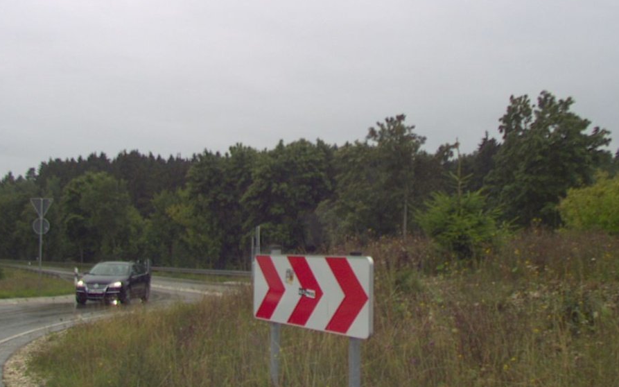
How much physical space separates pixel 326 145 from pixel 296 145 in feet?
12.8

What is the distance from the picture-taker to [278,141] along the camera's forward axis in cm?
5975

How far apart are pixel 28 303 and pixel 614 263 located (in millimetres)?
19872

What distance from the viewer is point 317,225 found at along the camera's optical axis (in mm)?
62962

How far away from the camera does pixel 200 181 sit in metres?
64.4

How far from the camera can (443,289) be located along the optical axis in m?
4.22

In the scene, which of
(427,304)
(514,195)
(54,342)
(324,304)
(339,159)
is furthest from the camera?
(339,159)

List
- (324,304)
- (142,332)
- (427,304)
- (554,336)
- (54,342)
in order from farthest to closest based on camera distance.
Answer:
1. (54,342)
2. (142,332)
3. (554,336)
4. (324,304)
5. (427,304)

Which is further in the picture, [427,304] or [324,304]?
[324,304]

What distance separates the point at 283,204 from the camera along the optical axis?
2281 inches

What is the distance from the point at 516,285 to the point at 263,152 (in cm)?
6051

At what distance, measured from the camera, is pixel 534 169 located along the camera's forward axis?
42.0 m

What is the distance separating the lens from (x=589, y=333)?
6085 mm

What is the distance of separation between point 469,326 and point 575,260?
8.60ft

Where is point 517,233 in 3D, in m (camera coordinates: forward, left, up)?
(9.69, -2.83, -0.54)

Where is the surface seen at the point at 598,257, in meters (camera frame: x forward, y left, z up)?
(7.73, -3.13, -0.69)

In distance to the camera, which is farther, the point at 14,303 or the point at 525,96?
the point at 525,96

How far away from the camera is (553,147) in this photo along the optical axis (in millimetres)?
39766

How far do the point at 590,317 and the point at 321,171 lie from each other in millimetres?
56170

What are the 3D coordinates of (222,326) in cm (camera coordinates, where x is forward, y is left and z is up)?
(922, 119, -175)

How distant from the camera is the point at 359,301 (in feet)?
14.5

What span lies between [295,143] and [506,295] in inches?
2138

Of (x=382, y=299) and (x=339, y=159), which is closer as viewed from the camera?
(x=382, y=299)
